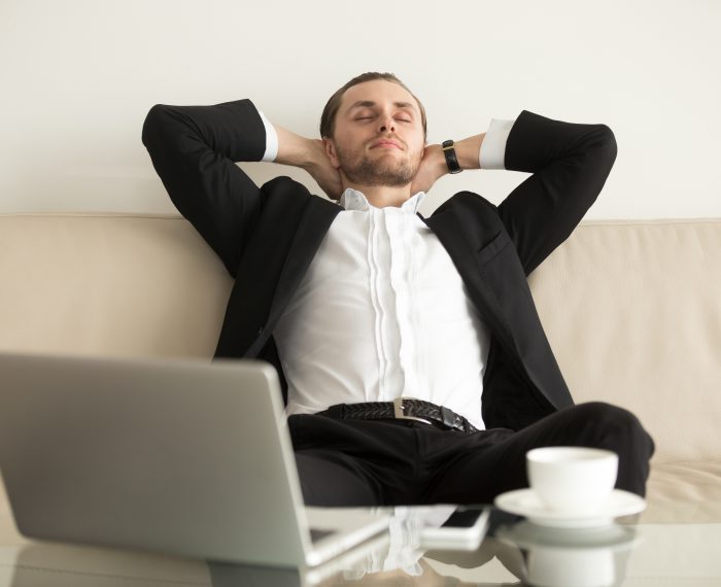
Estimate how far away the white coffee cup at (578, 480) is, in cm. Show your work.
Endpoints: (527, 477), (616, 477)
Real size ~ 9.4 cm
Size in the image = 616 - 527 = 89 px
Focal length ~ 940 px
Distance from the camera = focal length * real size / size in the image = 940 * 9.4 / 89 = 99.3 cm
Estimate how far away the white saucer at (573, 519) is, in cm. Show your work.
Endpoints: (494, 504), (646, 506)
Real size ~ 16.5 cm
Size in the image = sqrt((646 - 494)**2 + (506 - 504)**2) = 152 px
Distance from the camera = focal length * real size / size in the image = 940 * 16.5 / 152 = 102.0 cm
